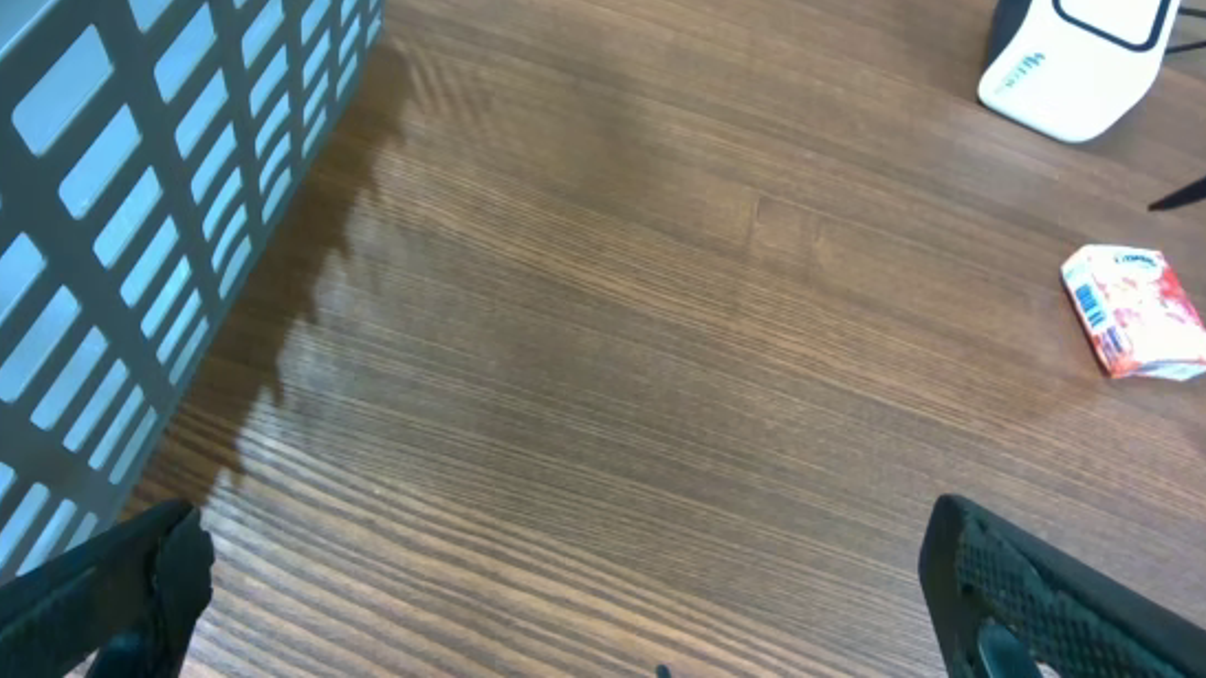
Query: Is the box near (1145, 329)'s width under 0.09 m?
Result: Yes.
Query: What's the z-distance of the box near (1145, 329) from the camera (metres)?
Result: Around 0.383 m.
